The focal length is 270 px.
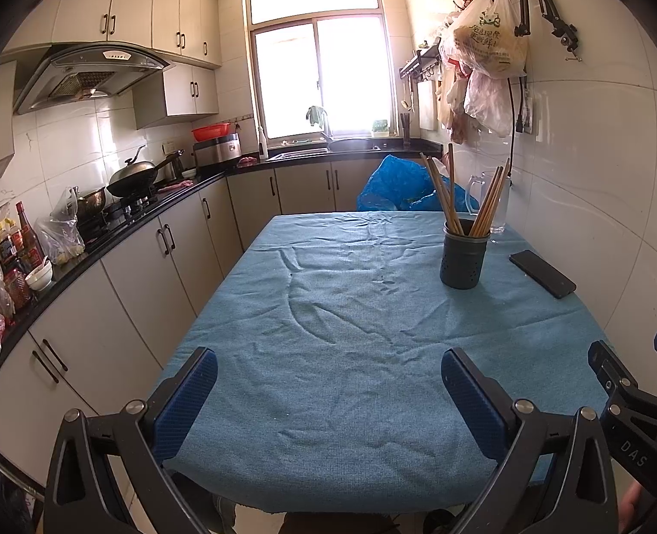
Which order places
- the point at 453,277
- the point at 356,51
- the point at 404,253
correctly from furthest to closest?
the point at 356,51
the point at 404,253
the point at 453,277

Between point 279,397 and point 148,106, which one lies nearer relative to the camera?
point 279,397

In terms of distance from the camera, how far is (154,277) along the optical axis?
3.199 feet

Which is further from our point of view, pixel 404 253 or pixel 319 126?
pixel 319 126

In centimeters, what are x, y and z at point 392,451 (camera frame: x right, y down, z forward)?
(6.0, 17.2, 19.8)

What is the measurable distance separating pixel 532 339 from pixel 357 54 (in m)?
2.30

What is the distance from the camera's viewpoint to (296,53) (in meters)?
1.68

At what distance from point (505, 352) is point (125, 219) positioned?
1361 mm

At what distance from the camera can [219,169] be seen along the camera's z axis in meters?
1.64

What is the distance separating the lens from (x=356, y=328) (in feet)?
1.18

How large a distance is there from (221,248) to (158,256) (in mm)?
619

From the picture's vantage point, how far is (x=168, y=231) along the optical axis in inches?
42.41

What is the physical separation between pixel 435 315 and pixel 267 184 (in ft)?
5.08

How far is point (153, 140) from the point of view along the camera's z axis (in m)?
1.47

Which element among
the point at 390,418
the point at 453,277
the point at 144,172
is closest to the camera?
the point at 390,418

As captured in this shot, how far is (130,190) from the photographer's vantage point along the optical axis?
3.391ft

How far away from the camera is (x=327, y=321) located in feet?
1.24

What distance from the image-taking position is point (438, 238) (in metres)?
0.58

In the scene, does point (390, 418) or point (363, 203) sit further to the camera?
point (363, 203)

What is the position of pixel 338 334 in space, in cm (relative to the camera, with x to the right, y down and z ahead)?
(1.3, 9.2, 35.1)

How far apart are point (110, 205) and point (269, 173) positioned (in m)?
1.04

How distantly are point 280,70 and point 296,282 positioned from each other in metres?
2.18

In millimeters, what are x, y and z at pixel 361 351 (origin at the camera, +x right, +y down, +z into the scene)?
(41, 106, 322)
